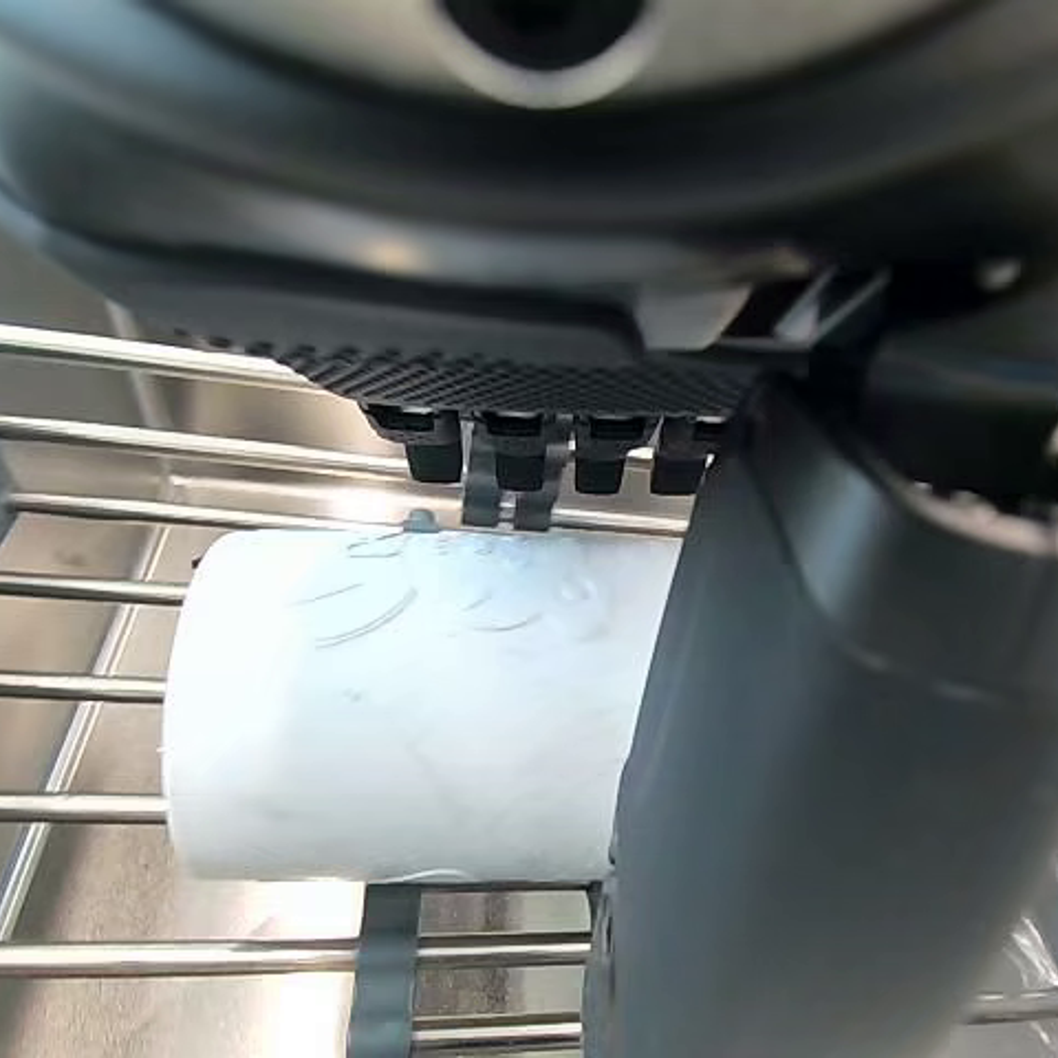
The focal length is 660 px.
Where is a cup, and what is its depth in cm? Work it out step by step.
Position in the image: (406, 706)
Opposite edges: (417, 881), (422, 532)
Size in the image = √((422 − 417)² + (881 − 532)²) = 349 px
Physical size ≈ 6.8 cm
Distance = focal length × physical size / size in the image = 660 × 6.8 / 349 = 12.9 cm
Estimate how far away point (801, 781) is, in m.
0.052
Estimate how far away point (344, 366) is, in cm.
6.7
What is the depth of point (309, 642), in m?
0.122
